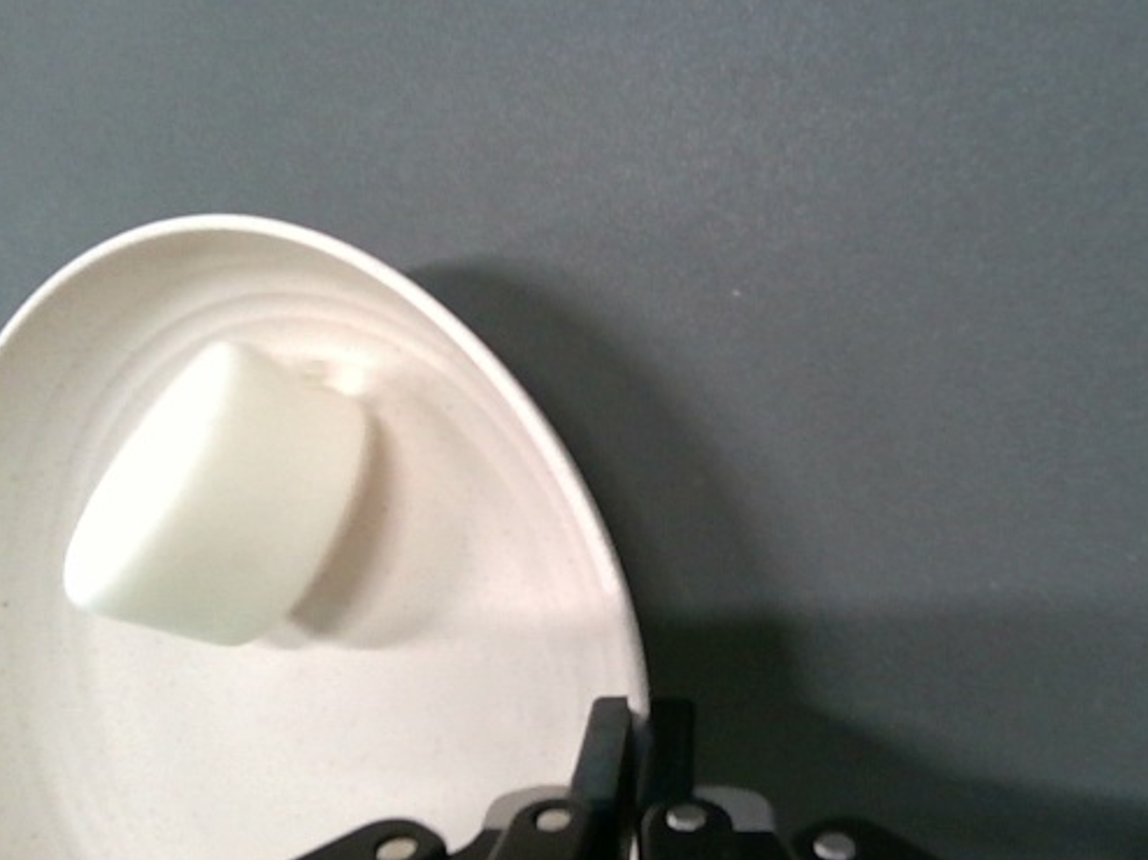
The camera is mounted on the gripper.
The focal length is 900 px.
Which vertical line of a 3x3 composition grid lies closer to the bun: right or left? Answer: Left.
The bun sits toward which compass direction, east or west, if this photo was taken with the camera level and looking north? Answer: West.
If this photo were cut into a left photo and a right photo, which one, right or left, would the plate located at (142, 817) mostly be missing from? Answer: Right.
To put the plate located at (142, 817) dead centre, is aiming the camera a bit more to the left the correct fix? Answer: Yes.
